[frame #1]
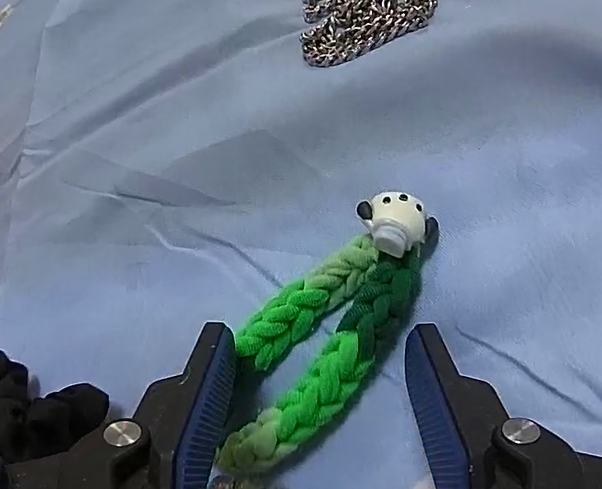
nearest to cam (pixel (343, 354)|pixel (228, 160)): pixel (343, 354)
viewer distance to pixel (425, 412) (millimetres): 98
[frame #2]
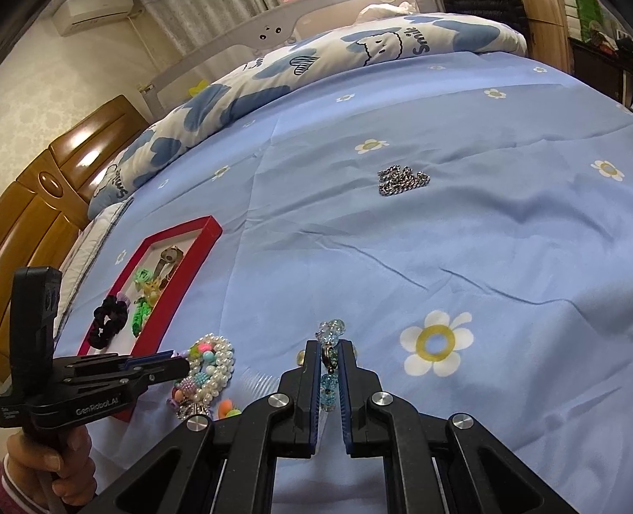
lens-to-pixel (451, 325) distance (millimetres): 144
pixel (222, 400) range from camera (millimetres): 171
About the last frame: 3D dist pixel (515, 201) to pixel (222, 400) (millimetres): 292
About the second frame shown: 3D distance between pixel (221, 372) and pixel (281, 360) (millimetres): 51
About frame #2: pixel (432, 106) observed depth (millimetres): 378
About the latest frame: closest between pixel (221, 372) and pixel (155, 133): pixel (221, 372)
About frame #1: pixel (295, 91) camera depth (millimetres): 183
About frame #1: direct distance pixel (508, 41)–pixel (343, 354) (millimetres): 112
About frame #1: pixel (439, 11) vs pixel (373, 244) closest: pixel (373, 244)
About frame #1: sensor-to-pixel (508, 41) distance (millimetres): 147
